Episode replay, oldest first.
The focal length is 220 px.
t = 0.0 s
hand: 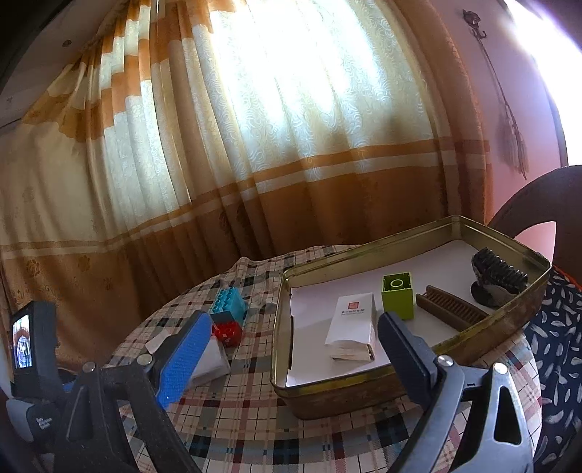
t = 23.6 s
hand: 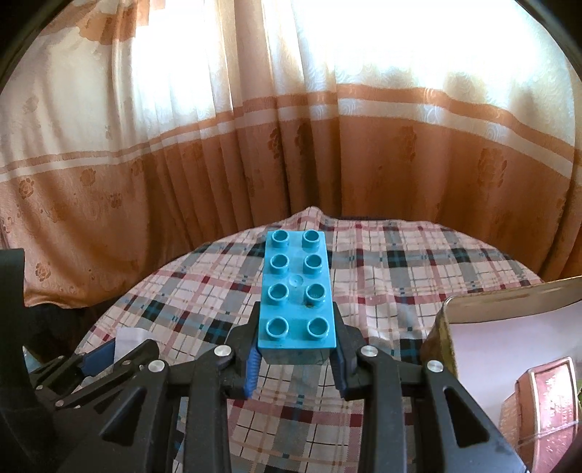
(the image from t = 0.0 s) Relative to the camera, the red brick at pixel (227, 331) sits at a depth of 27 cm.
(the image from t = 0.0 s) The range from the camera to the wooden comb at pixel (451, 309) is 17 cm.
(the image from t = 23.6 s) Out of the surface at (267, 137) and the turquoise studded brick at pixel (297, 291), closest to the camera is the turquoise studded brick at pixel (297, 291).
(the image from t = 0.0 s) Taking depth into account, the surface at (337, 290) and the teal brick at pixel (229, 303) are 15 cm apart.
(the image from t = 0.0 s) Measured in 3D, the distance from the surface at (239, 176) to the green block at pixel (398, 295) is 60 cm.
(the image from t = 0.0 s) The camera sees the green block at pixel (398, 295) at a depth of 19 cm.
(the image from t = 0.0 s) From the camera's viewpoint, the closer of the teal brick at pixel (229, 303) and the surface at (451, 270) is the surface at (451, 270).
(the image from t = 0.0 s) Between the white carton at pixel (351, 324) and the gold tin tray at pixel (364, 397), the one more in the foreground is the gold tin tray.
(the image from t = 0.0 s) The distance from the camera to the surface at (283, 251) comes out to 69 cm.
